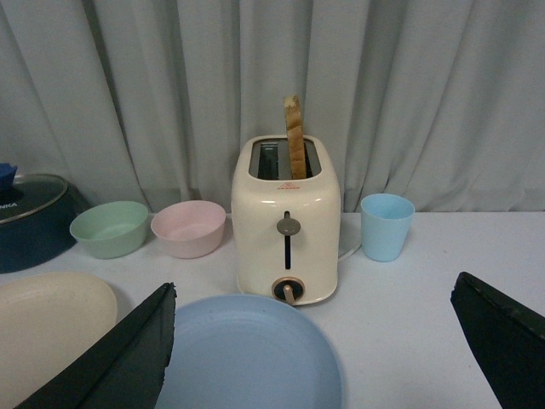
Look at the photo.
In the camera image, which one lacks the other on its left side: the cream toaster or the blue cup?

The cream toaster

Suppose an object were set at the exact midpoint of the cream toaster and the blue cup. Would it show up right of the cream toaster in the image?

Yes

